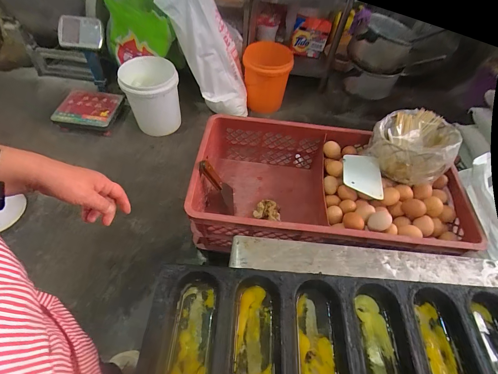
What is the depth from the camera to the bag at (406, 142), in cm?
66.3
